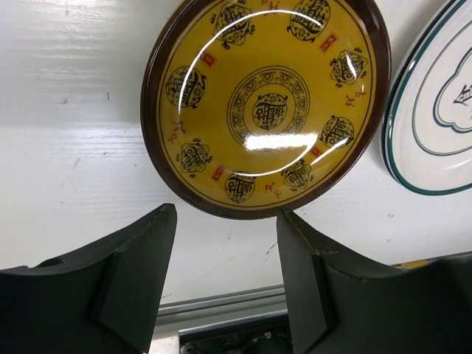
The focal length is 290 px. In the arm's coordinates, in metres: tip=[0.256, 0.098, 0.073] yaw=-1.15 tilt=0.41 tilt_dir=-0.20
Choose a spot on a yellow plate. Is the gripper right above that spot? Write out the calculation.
Yellow plate: pixel (264, 95)
Spot straight below the gripper: (210, 172)
Offset right in the picture ≈ 0.036 m
Offset up in the picture ≈ 0.045 m
Picture right, in the arm's axes = (cos(yaw), sin(yaw)) = (cos(-1.15), sin(-1.15)) = (0.408, -0.913)
Picture up, in the arm's axes = (-sin(yaw), cos(yaw)) = (0.913, 0.408)
Move = offset right · picture right + offset up · picture up = 0.036 · (0.408, -0.913) + 0.045 · (0.913, 0.408) = (0.056, -0.015) m
Target = tip + move = (0.256, 0.098) + (0.056, -0.015) = (0.312, 0.083) m
Distance to move = √(0.056² + (-0.015)²) = 0.058 m
Lined up (within 0.02 m)? 0.058 ≥ 0.02, so no
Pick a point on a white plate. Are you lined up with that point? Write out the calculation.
White plate: pixel (426, 132)
Spot straight below the gripper: (210, 172)
Offset right in the picture ≈ 0.177 m
Offset up in the picture ≈ 0.005 m
Picture right, in the arm's axes = (cos(yaw), sin(yaw)) = (cos(-1.15), sin(-1.15)) = (0.408, -0.913)
Picture up, in the arm's axes = (-sin(yaw), cos(yaw)) = (0.913, 0.408)
Move = offset right · picture right + offset up · picture up = 0.177 · (0.408, -0.913) + 0.005 · (0.913, 0.408) = (0.077, -0.160) m
Target = tip + move = (0.256, 0.098) + (0.077, -0.160) = (0.333, -0.062) m
Distance to move = √(0.077² + (-0.160)²) = 0.178 m
Lined up (within 0.02 m)? 0.178 ≥ 0.02, so no
